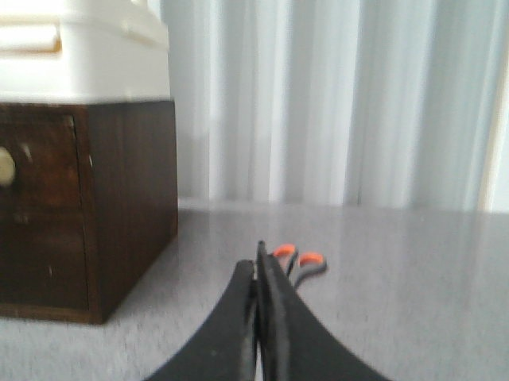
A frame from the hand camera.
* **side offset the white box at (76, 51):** Left: 15cm.
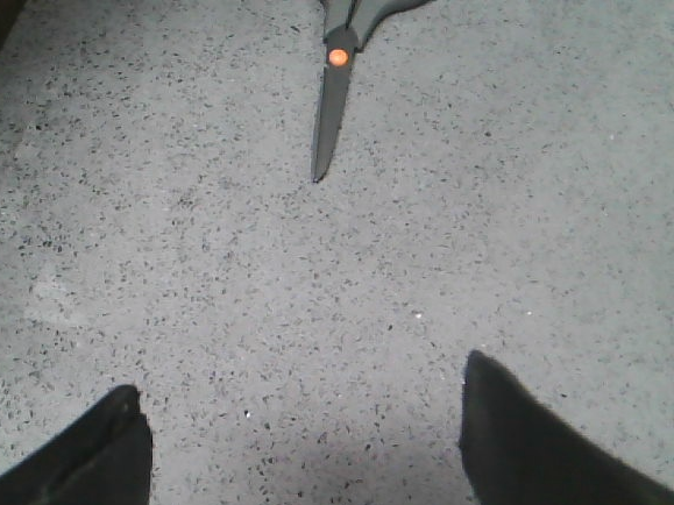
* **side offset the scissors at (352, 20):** Right: 3cm.
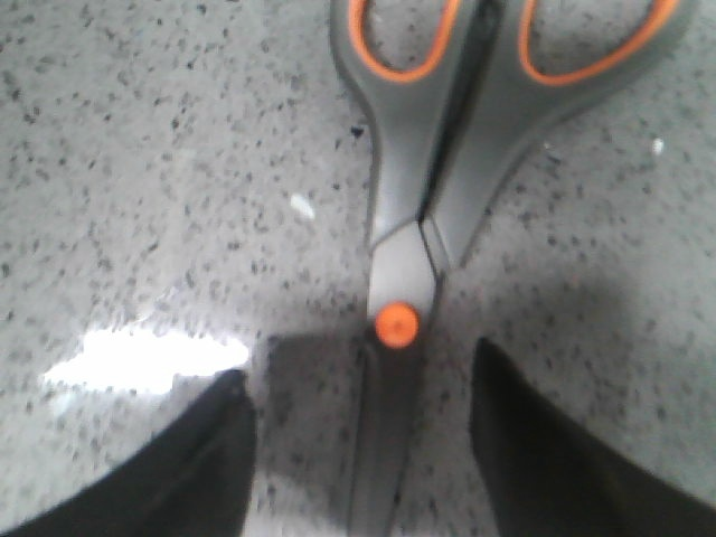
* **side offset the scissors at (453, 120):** Right: 2cm.
